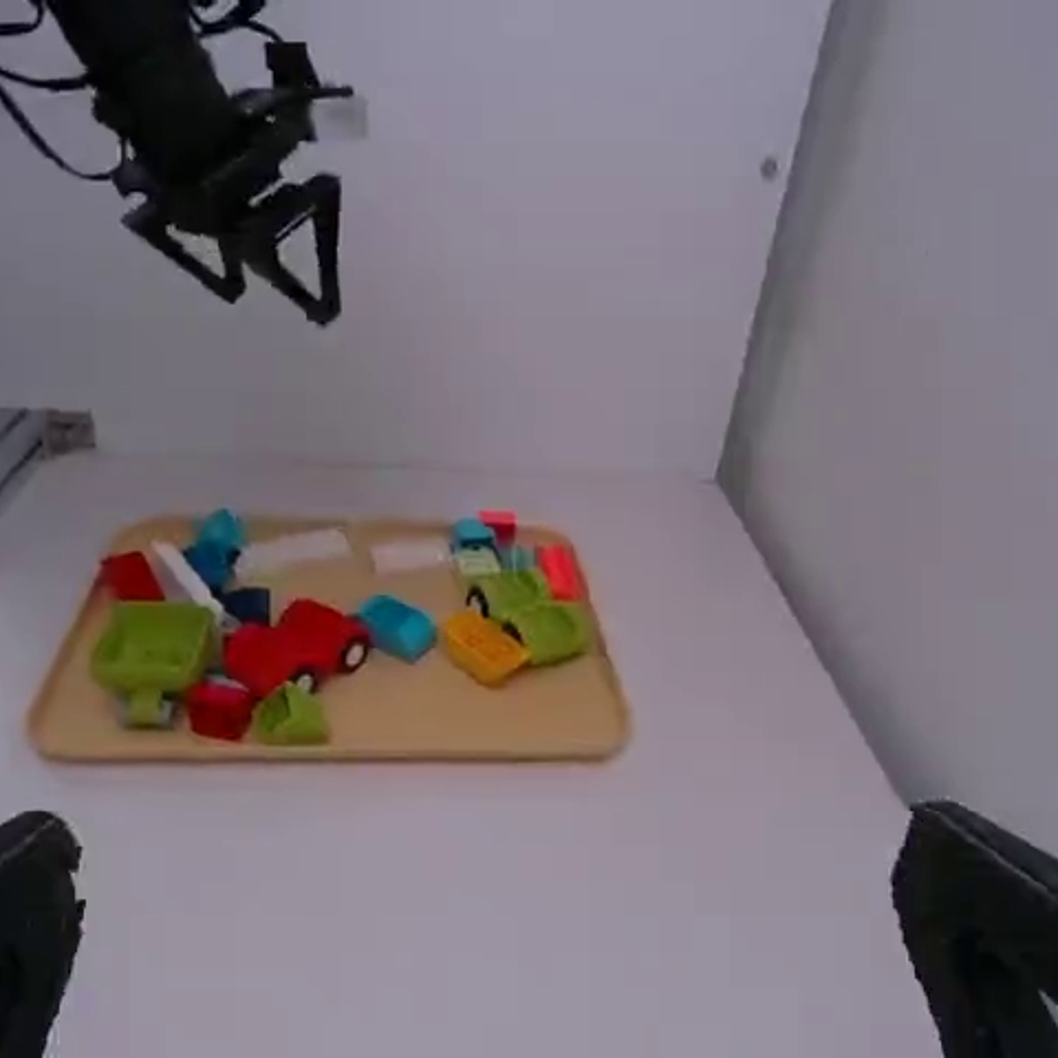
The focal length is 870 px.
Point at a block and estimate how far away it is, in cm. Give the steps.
Pixel: (402, 629)
Edges: (359, 610), (430, 645)
Size in the image = √((430 − 359)² + (645 − 610)²) = 79 px
True size ≈ 5.8 cm
Depth = focal length × true size ÷ size in the image = 870 × 5.8 ÷ 79 = 63.9 cm
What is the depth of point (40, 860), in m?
0.09
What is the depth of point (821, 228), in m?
0.74
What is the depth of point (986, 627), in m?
0.52
